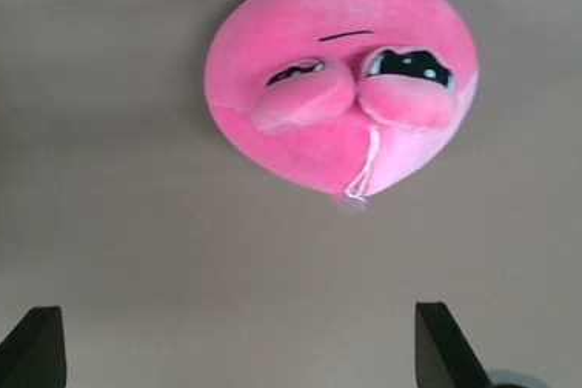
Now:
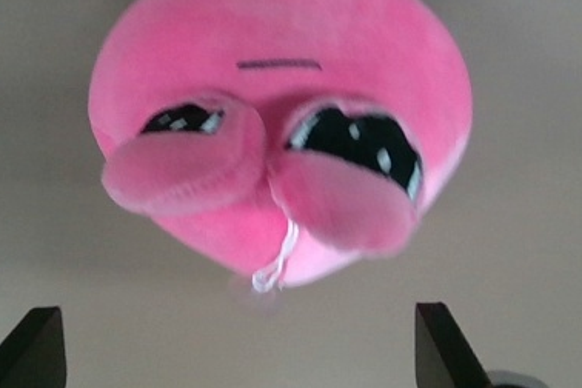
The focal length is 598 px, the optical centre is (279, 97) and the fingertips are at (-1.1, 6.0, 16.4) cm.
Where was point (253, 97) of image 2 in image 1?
[335, 57]
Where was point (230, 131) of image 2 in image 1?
[333, 67]
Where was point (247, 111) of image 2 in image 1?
[336, 60]
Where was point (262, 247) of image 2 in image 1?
[354, 159]
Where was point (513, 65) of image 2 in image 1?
[501, 29]
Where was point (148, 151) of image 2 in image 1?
[283, 90]
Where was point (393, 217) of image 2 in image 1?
[444, 104]
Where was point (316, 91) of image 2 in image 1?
[375, 46]
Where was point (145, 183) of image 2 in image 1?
[291, 102]
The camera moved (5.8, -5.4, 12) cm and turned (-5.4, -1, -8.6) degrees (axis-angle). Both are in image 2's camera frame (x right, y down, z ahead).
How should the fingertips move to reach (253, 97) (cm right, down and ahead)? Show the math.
Same point in image 1: (335, 57)
Lens distortion: small
Without the rotation = (335, 57) rotated by (5.4, 1, 8.6) degrees = (356, 10)
Disparity in x = 356 − 253 = 103 px
Pixels from centre = 356 − 279 = 77 px
Depth = (focal length × move right − pixels from centre × move ahead) ÷ disparity = (598 × 5.8 − 77 × 12) ÷ 103 = (3468.4 − 924) ÷ 103 = 2544.4 ÷ 103 = 24.7 cm
Right of the camera = (x − centre x) × depth ÷ focal length = (253 − 279) × 24.7 ÷ 598 = -1.1 cm
Down from the camera = (y − centre y) × depth ÷ focal length = (97 − 97) × 24.7 ÷ 598 = 0.0 cm
Offset = (right, down, depth) − fingertips = (-1.1, 0.0, 24.7) − (-1.1, 6.0, 16.4) = (0.0, -6.0, 8.3) cm
If I closed now, would that point be between the fingertips? no
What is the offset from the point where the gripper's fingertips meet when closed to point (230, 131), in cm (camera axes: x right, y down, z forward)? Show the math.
Same point in image 1: (333, 67)
Lens distortion: small
Without the rotation = (333, 67) rotated by (5.4, 1, 8.6) degrees = (352, 19)
Disparity in x = 352 − 230 = 122 px
Pixels from centre = 352 − 279 = 73 px
Depth = (focal length × move right − pixels from centre × move ahead) ÷ disparity = (598 × 5.8 − 73 × 12) ÷ 122 = (3468.4 − 876) ÷ 122 = 2592.4 ÷ 122 = 21.2 cm
Right of the camera = (x − centre x) × depth ÷ focal length = (230 − 279) × 21.2 ÷ 598 = -1.7 cm
Down from the camera = (y − centre y) × depth ÷ focal length = (131 − 97) × 21.2 ÷ 598 = 1.2 cm
Offset = (right, down, depth) − fingertips = (-1.7, 1.2, 21.2) − (-1.1, 6.0, 16.4) = (-0.6, -4.8, 4.8) cm
If I closed now, would that point be between the fingertips? no
